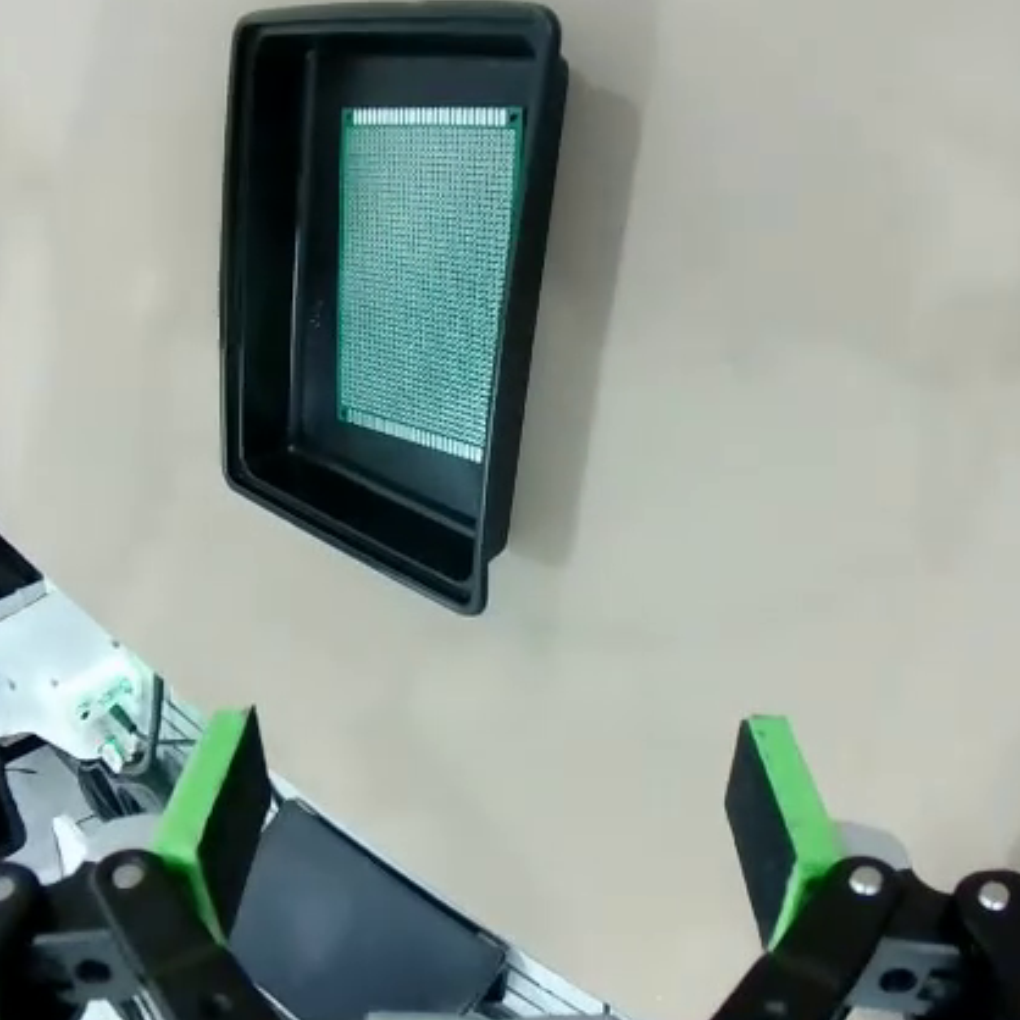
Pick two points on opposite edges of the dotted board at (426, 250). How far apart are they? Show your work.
Physical size ≈ 11.9 cm
Edges: (418, 445), (432, 108)
Size in the image = √((432 - 418)² + (445 - 108)²) = 337 px
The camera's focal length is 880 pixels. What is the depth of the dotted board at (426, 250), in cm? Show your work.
Depth = focal length × physical size / size in the image = 880 × 11.9 / 337 = 31.1 cm
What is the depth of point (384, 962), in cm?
62.6
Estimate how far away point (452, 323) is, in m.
0.293
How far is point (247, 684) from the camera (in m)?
0.447
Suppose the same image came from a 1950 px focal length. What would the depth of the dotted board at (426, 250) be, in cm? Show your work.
Depth = focal length × physical size / size in the image = 1950 × 11.9 / 337 = 68.9 cm
